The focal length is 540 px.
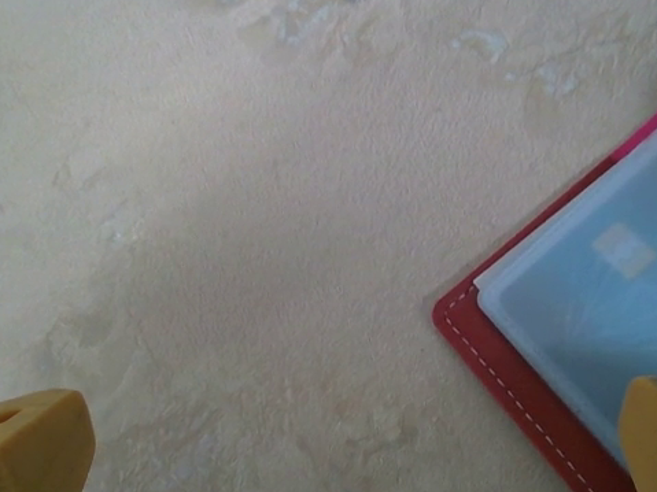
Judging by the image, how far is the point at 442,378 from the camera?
130mm

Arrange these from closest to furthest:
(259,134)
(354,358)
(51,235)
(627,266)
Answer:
1. (627,266)
2. (354,358)
3. (259,134)
4. (51,235)

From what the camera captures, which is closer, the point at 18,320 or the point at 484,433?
the point at 484,433

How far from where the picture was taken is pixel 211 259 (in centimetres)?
15.9

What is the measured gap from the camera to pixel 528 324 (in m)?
0.12

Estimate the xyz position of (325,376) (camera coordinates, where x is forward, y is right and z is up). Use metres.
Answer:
(0.140, -0.001, -0.033)

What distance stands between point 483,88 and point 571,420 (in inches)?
3.33

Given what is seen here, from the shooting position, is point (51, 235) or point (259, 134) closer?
point (259, 134)

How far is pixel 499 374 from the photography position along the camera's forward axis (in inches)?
4.83

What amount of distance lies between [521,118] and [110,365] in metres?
0.14

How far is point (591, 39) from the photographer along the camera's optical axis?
0.436 ft

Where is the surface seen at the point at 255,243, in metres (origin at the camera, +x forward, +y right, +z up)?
(0.155, -0.021, 0.001)

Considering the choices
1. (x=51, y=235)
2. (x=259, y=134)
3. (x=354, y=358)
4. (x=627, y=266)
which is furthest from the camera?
(x=51, y=235)

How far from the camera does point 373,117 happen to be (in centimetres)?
15.0

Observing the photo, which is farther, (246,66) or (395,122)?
(246,66)

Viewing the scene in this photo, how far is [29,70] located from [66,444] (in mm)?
168

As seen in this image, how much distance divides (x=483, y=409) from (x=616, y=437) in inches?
1.12

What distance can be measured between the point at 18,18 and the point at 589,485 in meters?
0.25

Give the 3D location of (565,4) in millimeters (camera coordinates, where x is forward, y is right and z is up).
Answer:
(137, 64, 65)

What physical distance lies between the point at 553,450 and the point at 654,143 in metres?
0.07

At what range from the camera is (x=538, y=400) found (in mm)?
119

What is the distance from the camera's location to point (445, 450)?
0.415ft

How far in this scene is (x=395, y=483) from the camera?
129mm
